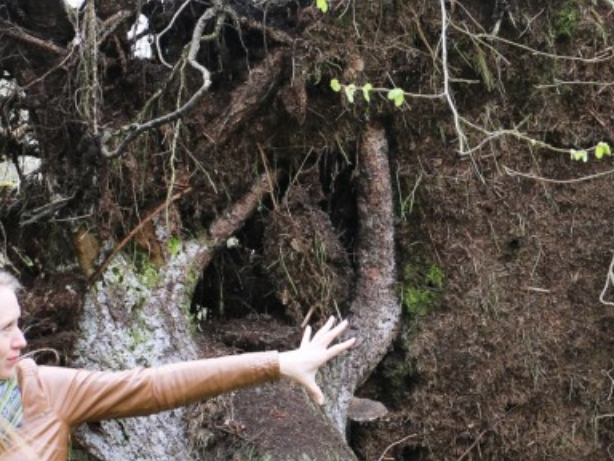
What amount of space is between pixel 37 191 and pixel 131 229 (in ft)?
1.83

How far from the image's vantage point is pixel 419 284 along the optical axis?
18.0 ft

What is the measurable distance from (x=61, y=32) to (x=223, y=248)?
142cm

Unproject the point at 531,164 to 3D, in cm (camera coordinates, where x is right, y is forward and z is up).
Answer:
(128, 545, 37)

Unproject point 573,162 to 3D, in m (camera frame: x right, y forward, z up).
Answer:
(1.50, 5.38, 0.37)

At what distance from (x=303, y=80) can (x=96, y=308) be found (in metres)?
1.61

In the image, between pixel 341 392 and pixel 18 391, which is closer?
pixel 18 391

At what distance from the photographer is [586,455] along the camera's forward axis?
5461 millimetres

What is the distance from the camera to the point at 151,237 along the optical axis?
4.99m

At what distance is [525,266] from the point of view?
5.46 m

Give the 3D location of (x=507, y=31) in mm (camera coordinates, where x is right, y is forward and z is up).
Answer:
(1107, 5367, 1077)

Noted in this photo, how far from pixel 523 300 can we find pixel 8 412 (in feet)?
11.3

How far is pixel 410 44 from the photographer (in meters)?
5.24

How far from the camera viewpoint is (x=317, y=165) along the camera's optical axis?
5411 mm

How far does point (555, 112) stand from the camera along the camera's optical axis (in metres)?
5.41

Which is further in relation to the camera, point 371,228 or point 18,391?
point 371,228

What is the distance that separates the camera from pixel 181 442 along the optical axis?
4366 millimetres

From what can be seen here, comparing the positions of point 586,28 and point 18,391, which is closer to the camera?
point 18,391

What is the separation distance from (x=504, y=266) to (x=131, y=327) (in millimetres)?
2163

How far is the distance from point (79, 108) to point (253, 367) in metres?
2.34

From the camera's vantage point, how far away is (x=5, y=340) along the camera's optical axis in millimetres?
2712
